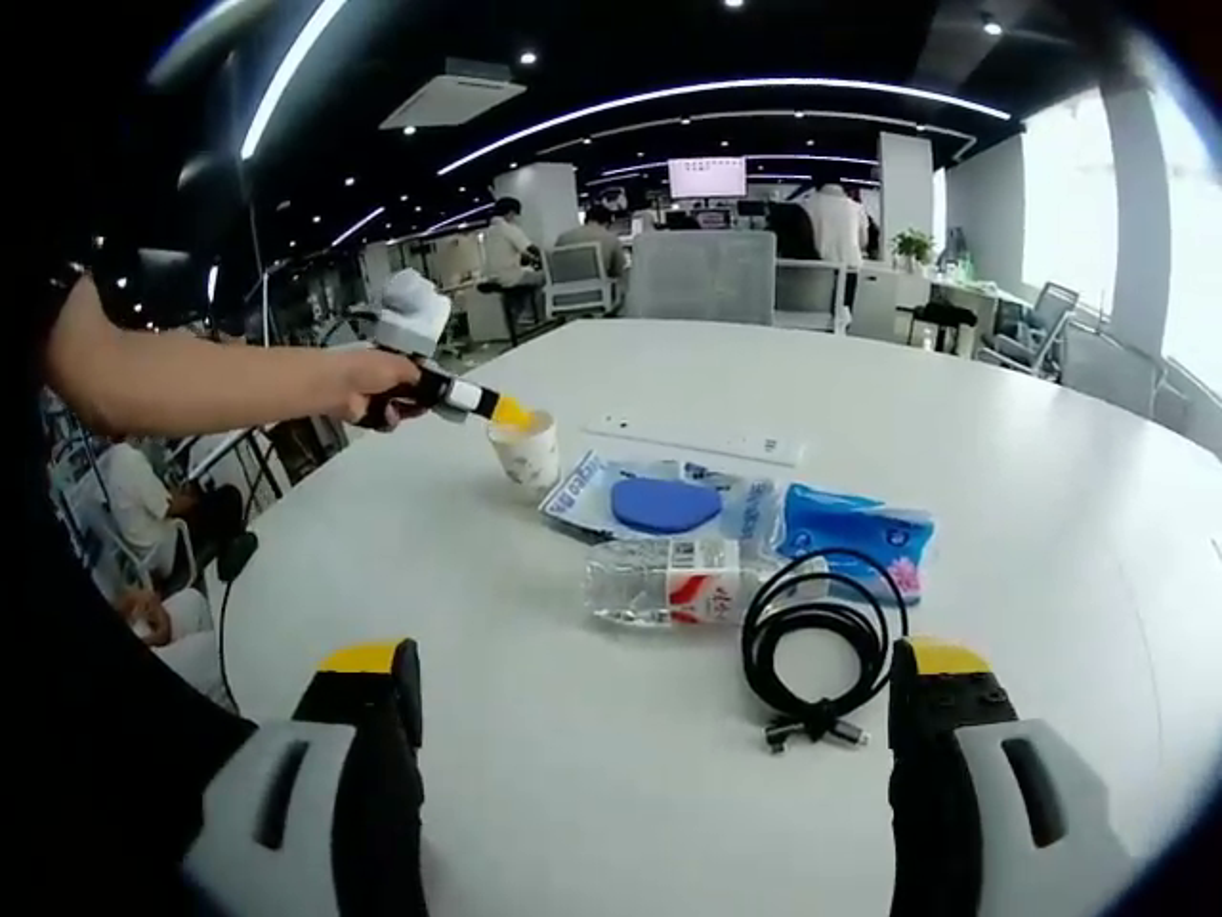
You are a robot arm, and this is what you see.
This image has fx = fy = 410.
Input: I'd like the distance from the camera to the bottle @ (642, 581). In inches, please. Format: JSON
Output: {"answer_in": 11}
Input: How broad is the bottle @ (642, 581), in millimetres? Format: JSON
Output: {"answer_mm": 61}
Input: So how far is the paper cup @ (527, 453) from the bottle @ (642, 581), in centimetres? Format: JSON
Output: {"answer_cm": 20}
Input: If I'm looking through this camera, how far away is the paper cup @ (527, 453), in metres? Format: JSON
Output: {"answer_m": 0.41}
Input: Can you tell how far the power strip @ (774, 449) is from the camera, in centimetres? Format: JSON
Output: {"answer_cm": 49}
